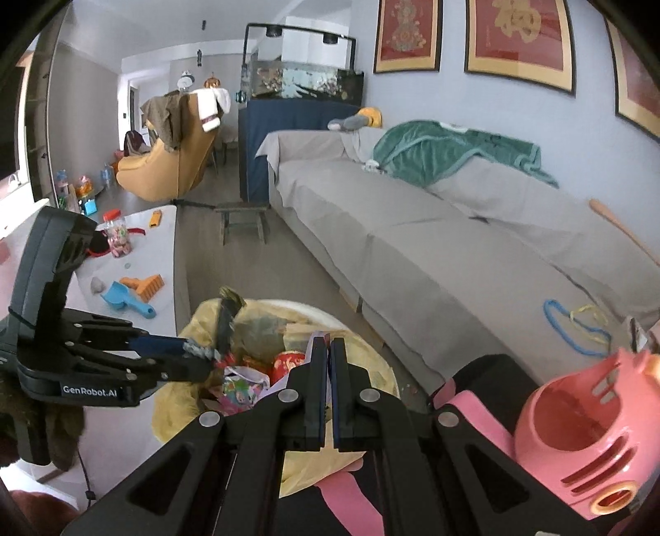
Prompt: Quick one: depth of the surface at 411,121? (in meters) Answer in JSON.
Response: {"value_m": 1.257}

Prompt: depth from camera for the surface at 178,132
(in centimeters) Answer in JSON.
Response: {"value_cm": 110.0}

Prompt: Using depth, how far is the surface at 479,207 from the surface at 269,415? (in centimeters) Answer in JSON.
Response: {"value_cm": 122.0}

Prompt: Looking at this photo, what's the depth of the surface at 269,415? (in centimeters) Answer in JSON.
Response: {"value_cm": 6.8}

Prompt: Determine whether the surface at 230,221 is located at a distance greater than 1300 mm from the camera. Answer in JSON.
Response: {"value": true}

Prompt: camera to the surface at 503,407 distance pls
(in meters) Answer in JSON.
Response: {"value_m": 0.221}

